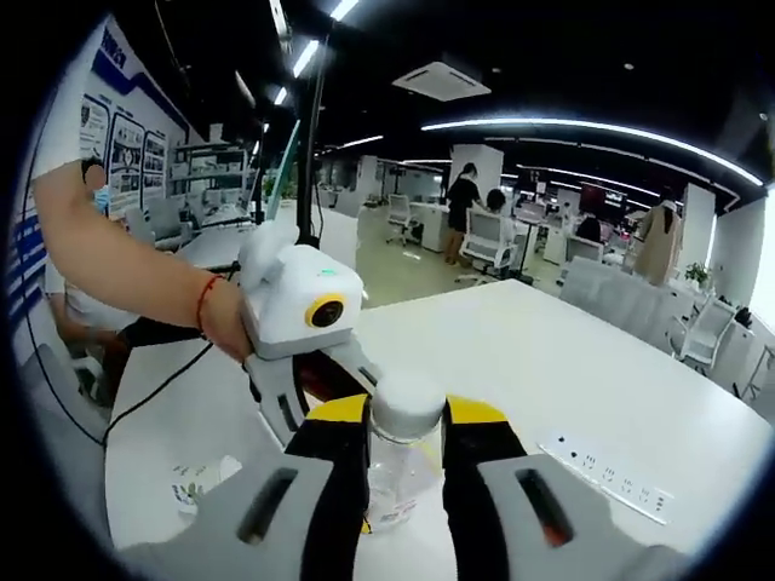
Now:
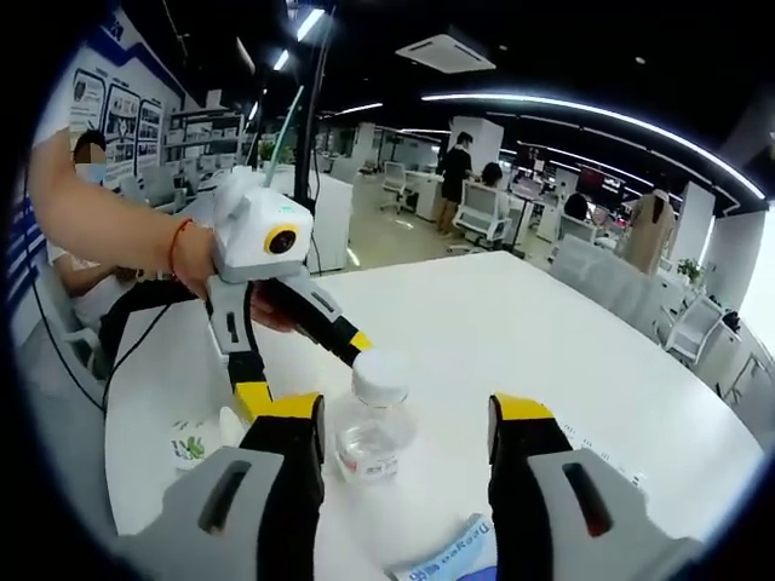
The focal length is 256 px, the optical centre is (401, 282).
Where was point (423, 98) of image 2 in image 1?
[422, 128]
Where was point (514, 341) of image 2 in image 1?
[530, 373]
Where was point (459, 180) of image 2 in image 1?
[463, 209]
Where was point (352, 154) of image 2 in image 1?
[356, 187]
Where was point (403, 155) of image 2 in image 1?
[407, 187]
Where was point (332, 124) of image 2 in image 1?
[334, 158]
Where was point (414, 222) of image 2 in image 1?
[421, 253]
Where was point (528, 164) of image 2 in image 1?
[530, 186]
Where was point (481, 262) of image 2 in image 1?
[492, 292]
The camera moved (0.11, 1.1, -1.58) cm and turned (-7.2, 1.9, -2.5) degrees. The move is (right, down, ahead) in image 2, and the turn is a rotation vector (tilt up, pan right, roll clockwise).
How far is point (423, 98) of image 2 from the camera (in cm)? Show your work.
Same point in image 1: (422, 128)
Lens distortion: too large to triangulate
Estimated depth ≈ 429.1 cm
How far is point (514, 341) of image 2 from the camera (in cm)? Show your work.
Same point in image 1: (530, 373)
Lens distortion: too large to triangulate
Estimated depth ≈ 45.0 cm
